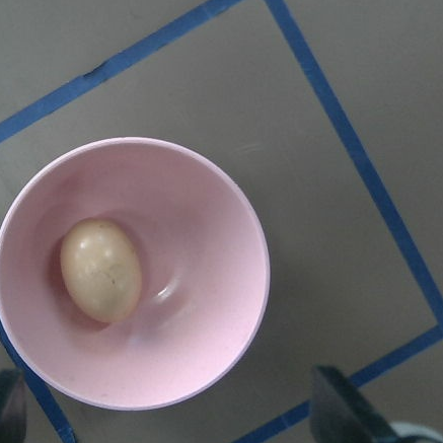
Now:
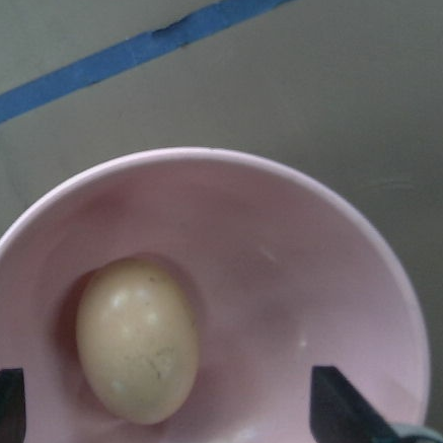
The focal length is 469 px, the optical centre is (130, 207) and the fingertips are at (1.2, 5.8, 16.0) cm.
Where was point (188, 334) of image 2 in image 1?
[130, 257]
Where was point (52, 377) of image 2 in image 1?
[51, 309]
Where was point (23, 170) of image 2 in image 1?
[13, 176]
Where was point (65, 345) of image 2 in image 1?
[56, 284]
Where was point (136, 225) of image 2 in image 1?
[89, 197]
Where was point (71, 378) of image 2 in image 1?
[64, 307]
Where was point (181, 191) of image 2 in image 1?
[114, 169]
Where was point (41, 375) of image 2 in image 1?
[44, 308]
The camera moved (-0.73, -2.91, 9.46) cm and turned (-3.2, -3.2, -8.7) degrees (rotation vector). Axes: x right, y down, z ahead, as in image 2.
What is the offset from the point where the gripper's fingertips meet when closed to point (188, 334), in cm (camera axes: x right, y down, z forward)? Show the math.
Match in image 1: (130, 257)
Lens distortion: small
Without the rotation = (130, 257) rotated by (3.2, 3.2, 8.7) degrees = (151, 232)
Disparity in y = 232 - 334 = -102 px
Pixels from centre = 232 - 207 = 25 px
Depth = (focal length * move down - pixels from centre * move ahead) / disparity = (469 * (-2.91) - 25 * 9.46) / (-102) = (-1364.79 - 236.5) / (-102) = -1601.29 / (-102) = 15.7 cm
Right of the camera = (x - centre x) * depth / focal length = (188 - 130) * 15.7 / 469 = 1.9 cm
Down from the camera = (y - centre y) * depth / focal length = (334 - 207) * 15.7 / 469 = 4.3 cm
Offset = (right, down, depth) - fingertips = (1.9, 4.3, 15.7) - (1.2, 5.8, 16.0) = (0.7, -1.5, -0.3) cm
Between the fingers? maybe
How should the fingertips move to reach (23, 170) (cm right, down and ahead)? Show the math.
Match in image 1: (13, 176)
Lens distortion: small
Without the rotation = (13, 176) rotated by (3.2, 3.2, 8.7) degrees = (48, 135)
Disparity in y = 135 - 170 = -35 px
Pixels from centre = 135 - 207 = -72 px
Depth = (focal length * move down - pixels from centre * move ahead) / disparity = (469 * (-2.91) - (-72) * 9.46) / (-35) = (-1364.79 - (-681.12)) / (-35) = -683.67 / (-35) = 19.5 cm
Right of the camera = (x - centre x) * depth / focal length = (23 - 130) * 19.5 / 469 = -4.4 cm
Down from the camera = (y - centre y) * depth / focal length = (170 - 207) * 19.5 / 469 = -1.5 cm
Offset = (right, down, depth) - fingertips = (-4.4, -1.5, 19.5) - (1.2, 5.8, 16.0) = (-5.6, -7.3, 3.5) cm
Between the fingers? no
